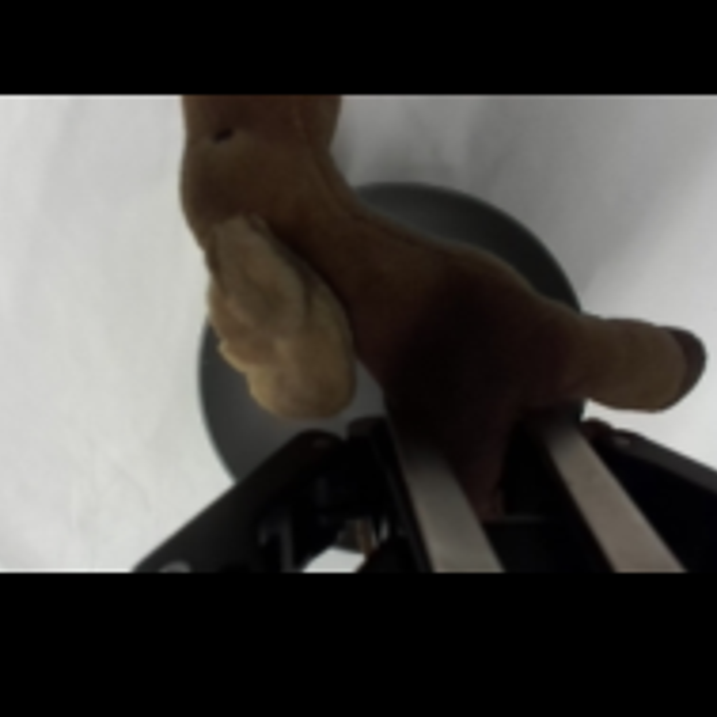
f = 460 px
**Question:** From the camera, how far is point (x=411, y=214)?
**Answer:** About 192mm

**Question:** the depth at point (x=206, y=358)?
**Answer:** About 198mm

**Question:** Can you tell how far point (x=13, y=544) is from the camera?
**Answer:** About 283mm

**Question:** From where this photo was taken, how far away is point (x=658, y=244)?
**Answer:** About 255mm

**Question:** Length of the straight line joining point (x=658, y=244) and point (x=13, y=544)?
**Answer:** About 419mm

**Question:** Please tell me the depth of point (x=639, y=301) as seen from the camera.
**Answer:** About 263mm

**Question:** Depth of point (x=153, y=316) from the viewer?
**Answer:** About 250mm

